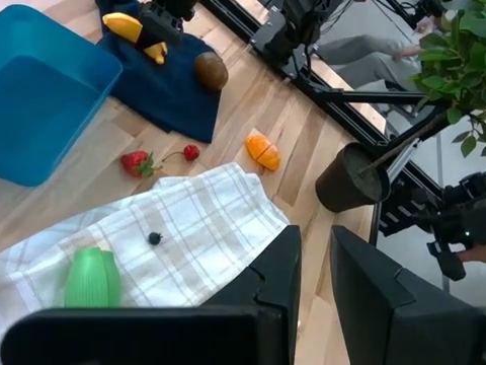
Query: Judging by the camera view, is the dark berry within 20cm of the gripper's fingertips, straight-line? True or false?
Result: False
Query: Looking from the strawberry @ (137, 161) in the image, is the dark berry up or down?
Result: Down
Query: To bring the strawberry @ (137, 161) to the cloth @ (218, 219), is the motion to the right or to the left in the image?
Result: Right
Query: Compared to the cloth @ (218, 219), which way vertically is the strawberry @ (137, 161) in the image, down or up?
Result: Up
